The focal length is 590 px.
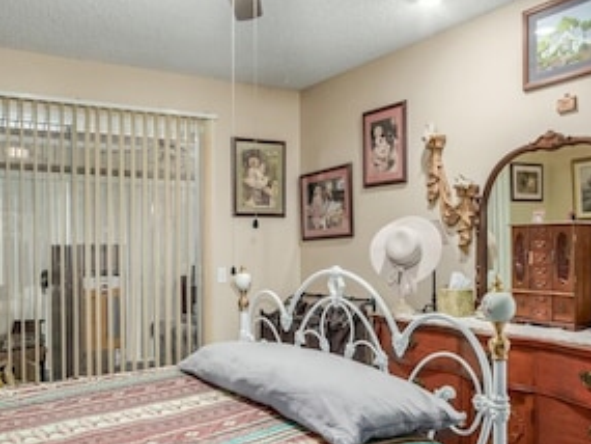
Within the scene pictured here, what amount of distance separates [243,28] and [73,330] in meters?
2.17

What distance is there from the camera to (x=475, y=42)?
3490mm

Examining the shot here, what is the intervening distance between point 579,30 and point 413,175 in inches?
48.8

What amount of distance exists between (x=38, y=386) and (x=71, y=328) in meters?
1.58

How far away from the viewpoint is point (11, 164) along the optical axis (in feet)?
12.0

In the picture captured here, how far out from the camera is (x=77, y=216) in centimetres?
380

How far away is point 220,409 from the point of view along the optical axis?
1903 millimetres

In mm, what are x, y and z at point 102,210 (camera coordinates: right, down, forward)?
(-1287, -68, 3895)

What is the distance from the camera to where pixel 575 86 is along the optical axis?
9.84 ft

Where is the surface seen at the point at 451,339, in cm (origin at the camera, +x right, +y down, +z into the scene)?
(75, 58, 290)

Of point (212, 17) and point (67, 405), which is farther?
point (212, 17)

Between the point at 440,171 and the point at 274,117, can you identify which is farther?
the point at 274,117

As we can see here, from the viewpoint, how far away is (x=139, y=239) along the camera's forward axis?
4032 mm

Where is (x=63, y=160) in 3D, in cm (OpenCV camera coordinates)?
(-151, -39, 380)

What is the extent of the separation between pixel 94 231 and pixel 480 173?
2.42m

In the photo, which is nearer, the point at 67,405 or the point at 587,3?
the point at 67,405

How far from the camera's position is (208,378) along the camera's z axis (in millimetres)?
2230

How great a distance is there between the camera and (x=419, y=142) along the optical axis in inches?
151

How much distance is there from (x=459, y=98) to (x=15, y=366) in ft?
10.3

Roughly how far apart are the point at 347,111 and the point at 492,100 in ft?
4.16

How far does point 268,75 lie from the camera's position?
14.7ft

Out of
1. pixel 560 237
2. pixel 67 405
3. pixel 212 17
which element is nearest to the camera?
pixel 67 405

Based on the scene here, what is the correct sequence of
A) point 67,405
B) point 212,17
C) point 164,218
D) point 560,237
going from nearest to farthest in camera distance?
point 67,405 → point 560,237 → point 212,17 → point 164,218
